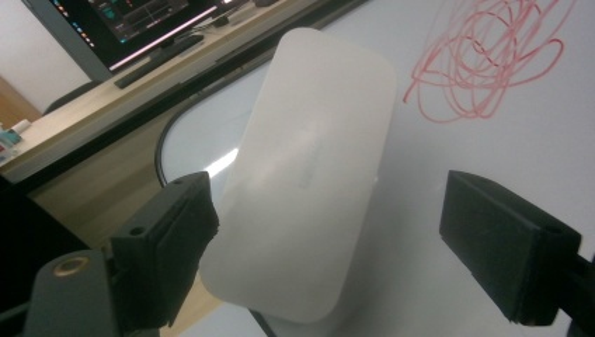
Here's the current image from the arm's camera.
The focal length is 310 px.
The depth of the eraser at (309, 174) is 14.5 cm.
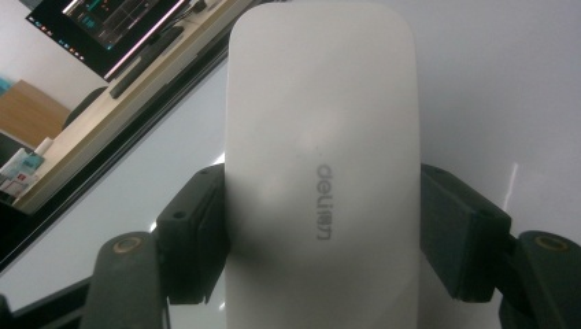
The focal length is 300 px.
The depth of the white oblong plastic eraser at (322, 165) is 9.1 cm.
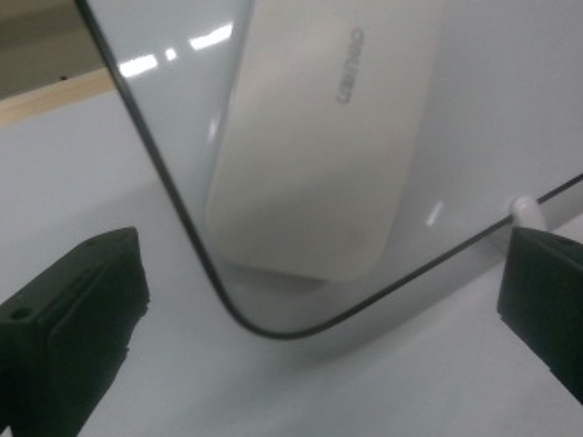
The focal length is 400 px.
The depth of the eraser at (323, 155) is 14.4 cm.
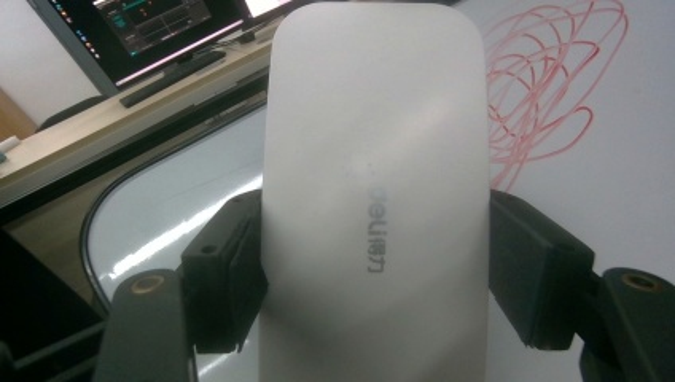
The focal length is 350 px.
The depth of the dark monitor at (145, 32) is 138.7 cm.
